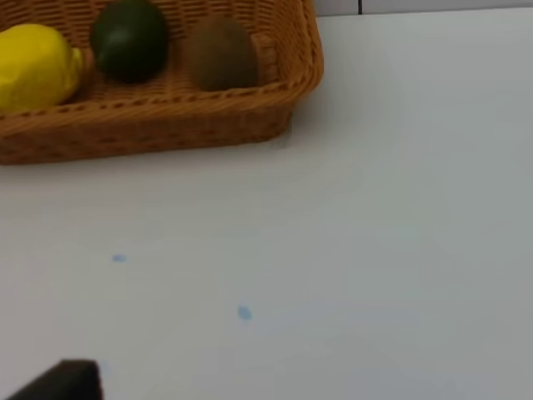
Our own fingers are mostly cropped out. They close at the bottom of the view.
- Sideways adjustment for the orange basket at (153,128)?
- Close to 147 millimeters to the left.
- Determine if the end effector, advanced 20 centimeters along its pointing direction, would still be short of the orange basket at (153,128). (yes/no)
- Yes
